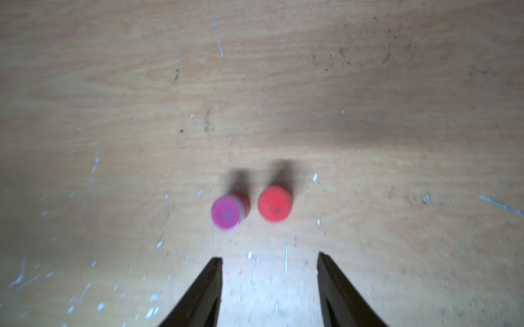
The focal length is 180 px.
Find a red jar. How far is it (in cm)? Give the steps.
Pixel: (274, 204)
Edges: (258, 204), (292, 204)
Apparent size = 292 - 258 = 34 px
True size ≈ 3.2 cm
Distance from the camera = focal length × true size / apparent size = 180 × 3.2 / 34 = 16.9 cm
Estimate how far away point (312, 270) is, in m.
0.198
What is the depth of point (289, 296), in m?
0.200
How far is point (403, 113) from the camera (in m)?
0.189
